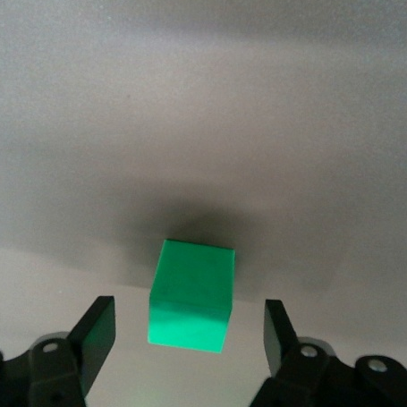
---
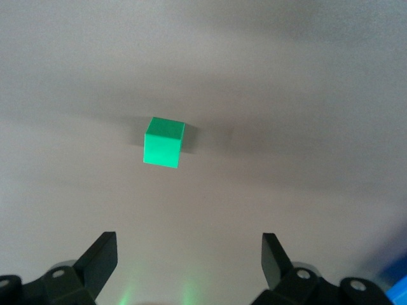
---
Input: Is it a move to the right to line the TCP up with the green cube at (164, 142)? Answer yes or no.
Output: No.
